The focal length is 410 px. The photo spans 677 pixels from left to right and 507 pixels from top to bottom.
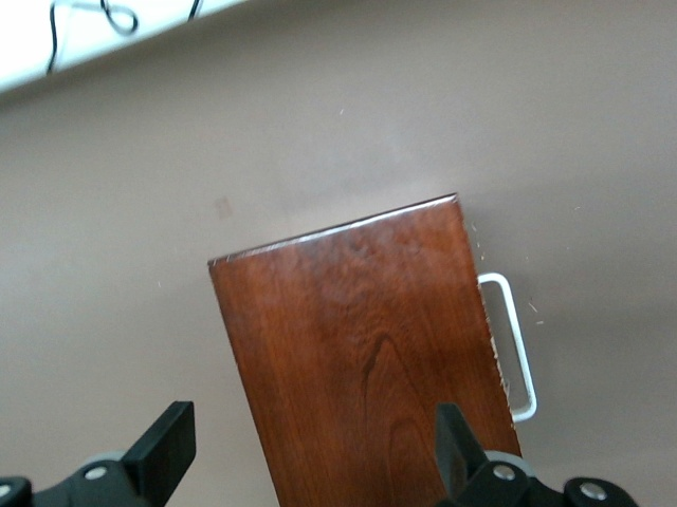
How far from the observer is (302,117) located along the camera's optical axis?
23.34 inches

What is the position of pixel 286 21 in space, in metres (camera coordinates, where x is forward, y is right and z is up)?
(0.580, -0.079, 0.338)

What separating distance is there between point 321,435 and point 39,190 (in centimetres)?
61.1

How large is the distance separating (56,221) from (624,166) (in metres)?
0.86

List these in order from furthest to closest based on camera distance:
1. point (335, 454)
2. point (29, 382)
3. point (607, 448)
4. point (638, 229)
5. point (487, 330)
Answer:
point (29, 382) > point (607, 448) > point (638, 229) > point (335, 454) > point (487, 330)

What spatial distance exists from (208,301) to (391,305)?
0.36 m

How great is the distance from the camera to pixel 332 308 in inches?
15.83

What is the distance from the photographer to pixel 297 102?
591 mm

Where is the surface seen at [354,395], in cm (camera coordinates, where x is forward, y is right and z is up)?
(40.8, 1.3, -13.7)

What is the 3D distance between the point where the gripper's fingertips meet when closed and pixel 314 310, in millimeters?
241

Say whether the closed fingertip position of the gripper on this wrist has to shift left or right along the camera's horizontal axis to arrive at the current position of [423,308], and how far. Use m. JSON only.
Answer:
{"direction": "right", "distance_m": 0.088}

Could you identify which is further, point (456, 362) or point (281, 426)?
point (281, 426)

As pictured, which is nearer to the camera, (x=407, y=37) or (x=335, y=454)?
(x=335, y=454)

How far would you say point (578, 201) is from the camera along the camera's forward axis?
1.811ft

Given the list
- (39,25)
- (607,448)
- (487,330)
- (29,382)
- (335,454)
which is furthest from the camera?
(29,382)

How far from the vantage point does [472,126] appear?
561mm

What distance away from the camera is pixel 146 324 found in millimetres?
668

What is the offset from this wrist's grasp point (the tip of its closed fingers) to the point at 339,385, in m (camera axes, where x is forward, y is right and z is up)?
(0.245, 0.008, -0.065)

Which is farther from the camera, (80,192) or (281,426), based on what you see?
(80,192)

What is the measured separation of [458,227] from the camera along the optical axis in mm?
376

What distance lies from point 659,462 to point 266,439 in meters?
0.56

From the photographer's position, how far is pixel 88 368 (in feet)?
2.27

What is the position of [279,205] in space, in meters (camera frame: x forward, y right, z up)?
(0.613, -0.093, 0.079)

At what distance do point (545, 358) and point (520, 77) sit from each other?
0.39 m

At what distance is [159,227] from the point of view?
64.5 centimetres

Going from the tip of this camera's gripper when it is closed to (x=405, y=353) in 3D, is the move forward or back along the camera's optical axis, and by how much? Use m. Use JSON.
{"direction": "forward", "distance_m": 0.232}

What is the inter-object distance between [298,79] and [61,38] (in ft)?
1.26
